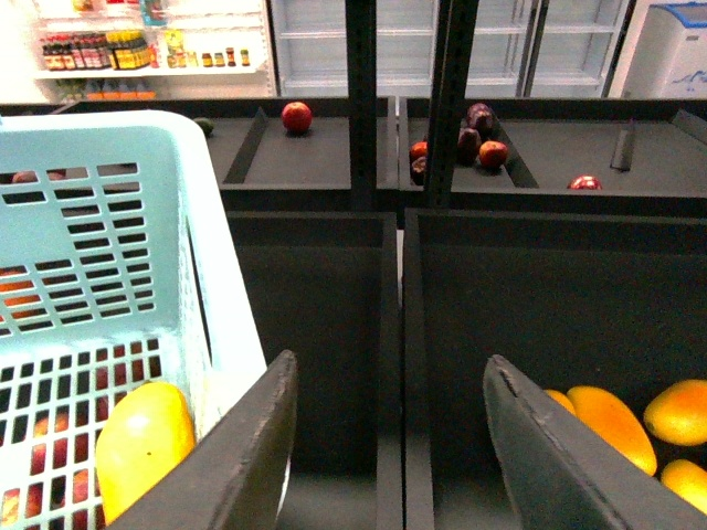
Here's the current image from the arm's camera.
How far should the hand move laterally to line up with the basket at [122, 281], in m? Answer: Left: 0.199 m.
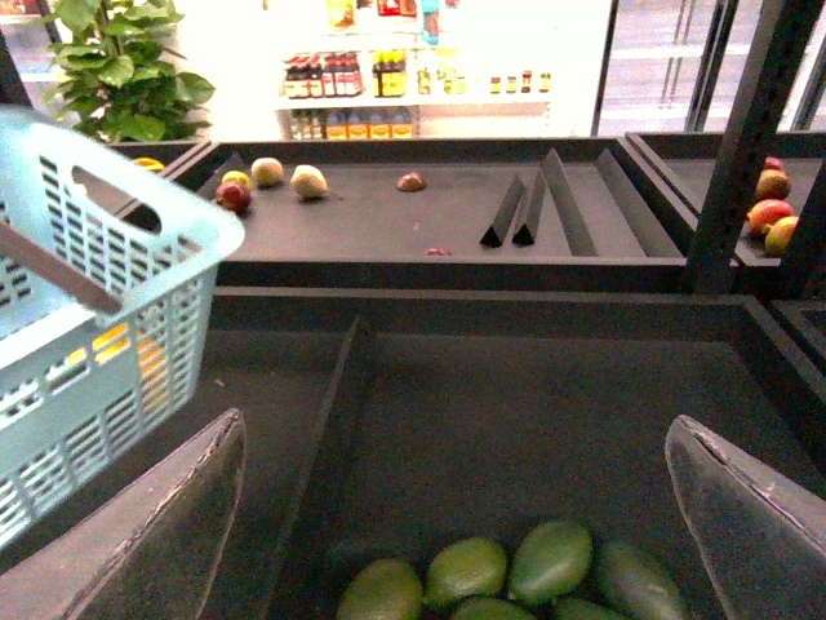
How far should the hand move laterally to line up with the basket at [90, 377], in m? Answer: Left: 0.222 m.
